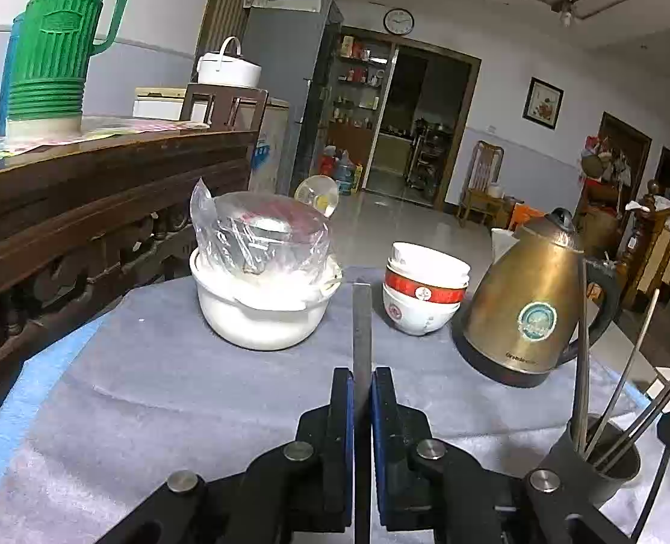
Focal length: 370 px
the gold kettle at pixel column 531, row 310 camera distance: 40.3 cm
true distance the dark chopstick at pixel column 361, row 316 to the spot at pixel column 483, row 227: 446.0 cm
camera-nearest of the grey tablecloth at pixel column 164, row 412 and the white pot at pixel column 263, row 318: the grey tablecloth
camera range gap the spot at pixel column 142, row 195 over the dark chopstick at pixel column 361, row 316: 34.0 cm
